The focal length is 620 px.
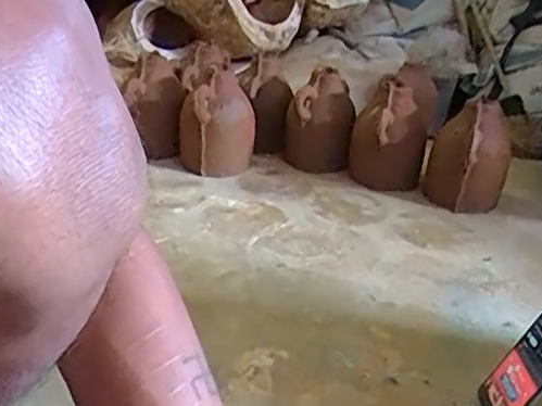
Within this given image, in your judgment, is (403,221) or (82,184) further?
(403,221)

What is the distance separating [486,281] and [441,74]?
78.5cm

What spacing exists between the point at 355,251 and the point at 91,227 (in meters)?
0.826

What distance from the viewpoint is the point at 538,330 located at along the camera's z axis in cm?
64.6

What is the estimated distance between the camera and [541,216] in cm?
115.3

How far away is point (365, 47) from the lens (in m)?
1.683

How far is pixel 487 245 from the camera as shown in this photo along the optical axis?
3.323 ft

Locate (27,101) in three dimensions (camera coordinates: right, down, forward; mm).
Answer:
(-63, -26, 162)

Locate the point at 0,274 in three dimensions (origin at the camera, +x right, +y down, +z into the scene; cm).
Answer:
(-7.4, 2.0, 17.3)

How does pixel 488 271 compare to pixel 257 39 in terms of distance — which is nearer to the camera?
pixel 488 271

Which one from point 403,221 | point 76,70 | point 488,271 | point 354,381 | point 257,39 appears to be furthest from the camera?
point 257,39

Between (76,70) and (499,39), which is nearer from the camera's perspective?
(76,70)

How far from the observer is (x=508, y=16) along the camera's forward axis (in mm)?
1753

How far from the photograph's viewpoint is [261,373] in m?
0.700

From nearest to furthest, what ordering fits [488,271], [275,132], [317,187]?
[488,271], [317,187], [275,132]

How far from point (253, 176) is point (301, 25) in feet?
2.340

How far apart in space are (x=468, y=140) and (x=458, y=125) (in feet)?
0.230

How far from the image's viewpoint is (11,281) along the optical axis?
0.583 ft

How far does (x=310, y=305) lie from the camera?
834mm

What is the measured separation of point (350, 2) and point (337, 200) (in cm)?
85.6

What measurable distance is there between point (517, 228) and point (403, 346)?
420mm

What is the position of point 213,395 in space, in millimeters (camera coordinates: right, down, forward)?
(-33, 112, 363)

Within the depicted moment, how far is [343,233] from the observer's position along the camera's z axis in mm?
1018
